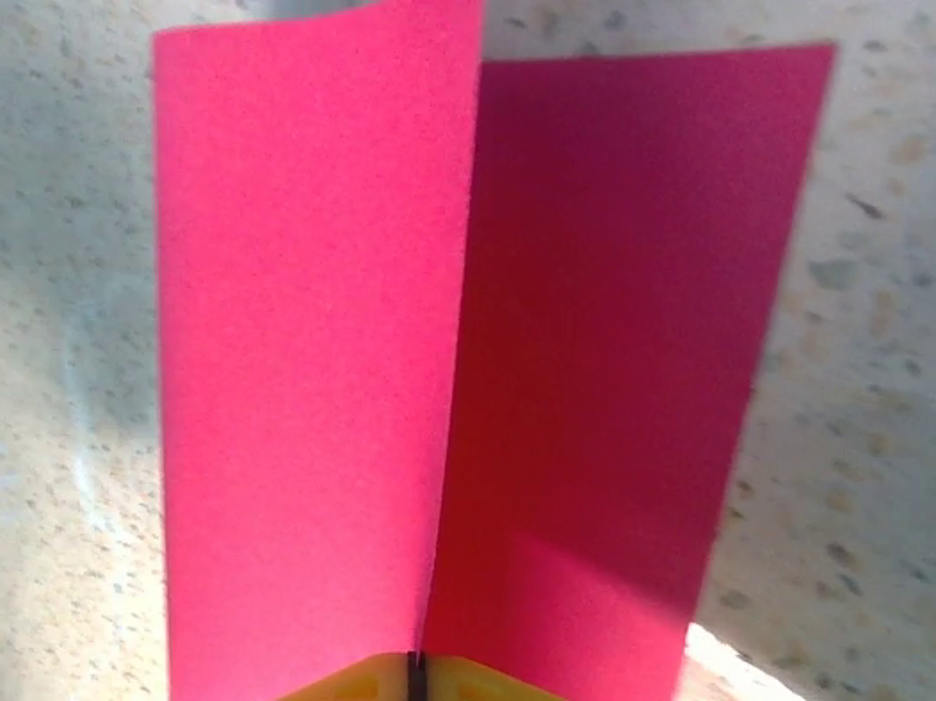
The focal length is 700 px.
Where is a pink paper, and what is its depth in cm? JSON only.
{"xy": [639, 178], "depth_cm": 8.8}
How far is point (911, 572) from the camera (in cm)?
7.8
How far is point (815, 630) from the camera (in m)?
0.09
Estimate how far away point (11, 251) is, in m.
0.24
